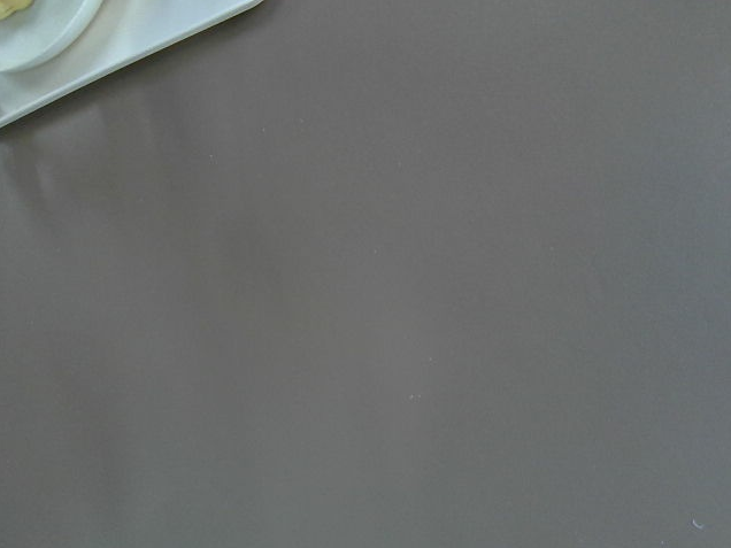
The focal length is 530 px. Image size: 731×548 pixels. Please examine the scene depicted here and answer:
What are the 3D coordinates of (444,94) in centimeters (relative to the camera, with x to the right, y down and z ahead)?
(4.6, -10.5, 31.1)

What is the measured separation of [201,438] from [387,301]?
16.1cm

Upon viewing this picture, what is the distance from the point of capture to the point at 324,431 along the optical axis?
0.334 m

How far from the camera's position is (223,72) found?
1.165ft

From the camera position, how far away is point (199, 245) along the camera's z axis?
0.361m

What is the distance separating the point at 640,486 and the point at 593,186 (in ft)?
0.528

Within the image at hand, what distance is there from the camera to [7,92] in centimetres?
41.2

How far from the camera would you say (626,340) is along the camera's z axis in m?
0.282

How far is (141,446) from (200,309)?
0.109m

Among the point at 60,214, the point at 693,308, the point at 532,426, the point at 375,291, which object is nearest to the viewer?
the point at 693,308

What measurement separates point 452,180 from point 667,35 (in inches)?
5.22

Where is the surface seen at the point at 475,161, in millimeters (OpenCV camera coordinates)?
(63, -65, 305)

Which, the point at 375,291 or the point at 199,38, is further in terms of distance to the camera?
the point at 199,38

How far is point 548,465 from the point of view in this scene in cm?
29.3

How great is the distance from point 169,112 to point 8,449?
291 mm

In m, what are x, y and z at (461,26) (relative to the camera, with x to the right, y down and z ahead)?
(0.056, -0.143, 0.308)

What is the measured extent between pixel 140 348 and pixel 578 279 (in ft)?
0.959

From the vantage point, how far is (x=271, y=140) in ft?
1.129

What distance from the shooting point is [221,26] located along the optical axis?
0.356 metres

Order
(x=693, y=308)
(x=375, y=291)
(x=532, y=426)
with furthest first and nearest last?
1. (x=375, y=291)
2. (x=532, y=426)
3. (x=693, y=308)

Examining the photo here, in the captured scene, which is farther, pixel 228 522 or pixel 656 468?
pixel 228 522

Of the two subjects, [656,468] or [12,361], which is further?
[12,361]

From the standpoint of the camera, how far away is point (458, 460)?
1.013 ft
